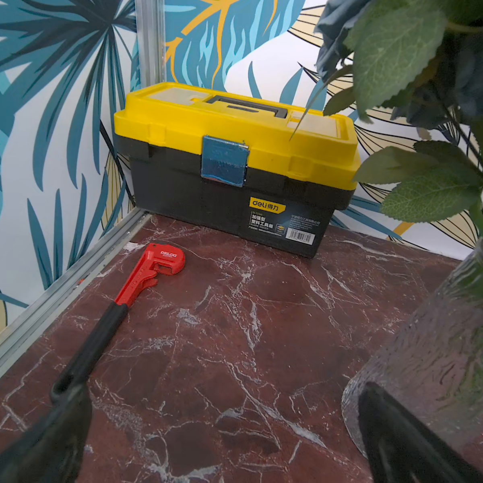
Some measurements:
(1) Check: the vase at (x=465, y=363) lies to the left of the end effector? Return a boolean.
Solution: false
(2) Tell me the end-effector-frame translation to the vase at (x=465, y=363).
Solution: right by 15.2 cm / down by 5.4 cm / forward by 5.7 cm
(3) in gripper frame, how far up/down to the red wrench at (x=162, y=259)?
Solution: down by 10.5 cm
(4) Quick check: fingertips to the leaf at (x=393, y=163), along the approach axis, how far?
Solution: 11.0 cm
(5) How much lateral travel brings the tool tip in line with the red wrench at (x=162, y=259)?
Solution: left by 8.7 cm
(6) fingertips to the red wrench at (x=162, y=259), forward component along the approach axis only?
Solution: 26.5 cm
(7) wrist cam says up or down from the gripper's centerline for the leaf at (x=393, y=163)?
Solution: up
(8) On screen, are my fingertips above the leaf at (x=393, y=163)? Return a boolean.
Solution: false
